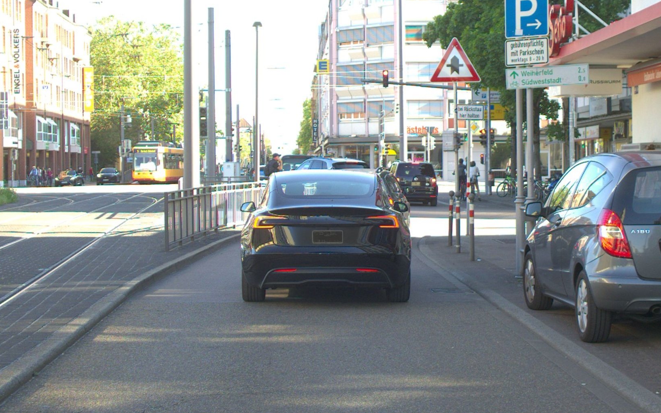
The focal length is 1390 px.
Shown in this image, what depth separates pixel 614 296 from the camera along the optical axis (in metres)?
11.1

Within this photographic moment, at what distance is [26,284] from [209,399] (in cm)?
846

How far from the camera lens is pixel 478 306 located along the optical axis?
14991mm

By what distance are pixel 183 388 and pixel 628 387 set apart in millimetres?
3031

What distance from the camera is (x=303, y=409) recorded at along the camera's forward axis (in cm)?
879

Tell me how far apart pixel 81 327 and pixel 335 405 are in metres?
4.18

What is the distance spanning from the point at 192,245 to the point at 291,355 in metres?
12.7

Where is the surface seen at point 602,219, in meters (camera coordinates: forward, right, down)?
(11.18, 2.19, 0.11)

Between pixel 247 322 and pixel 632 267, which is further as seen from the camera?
pixel 247 322

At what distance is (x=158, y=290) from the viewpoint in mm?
16869

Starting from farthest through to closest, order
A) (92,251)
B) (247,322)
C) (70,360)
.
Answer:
(92,251) > (247,322) > (70,360)

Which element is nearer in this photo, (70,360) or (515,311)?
(70,360)

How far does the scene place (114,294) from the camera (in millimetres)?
15239

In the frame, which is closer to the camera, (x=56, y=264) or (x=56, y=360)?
(x=56, y=360)

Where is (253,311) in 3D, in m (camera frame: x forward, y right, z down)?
(14.44, -0.80, 1.09)

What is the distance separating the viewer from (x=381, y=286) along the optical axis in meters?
14.2

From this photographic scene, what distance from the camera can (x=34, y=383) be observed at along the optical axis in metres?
9.53

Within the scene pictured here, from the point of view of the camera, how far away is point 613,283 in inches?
437

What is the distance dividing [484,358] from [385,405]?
2323mm

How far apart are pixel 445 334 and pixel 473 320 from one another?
1168mm

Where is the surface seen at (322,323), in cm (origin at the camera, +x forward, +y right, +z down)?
(1341, -8, 112)

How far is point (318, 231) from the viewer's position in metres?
14.1

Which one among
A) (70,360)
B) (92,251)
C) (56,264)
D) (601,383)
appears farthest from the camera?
(92,251)
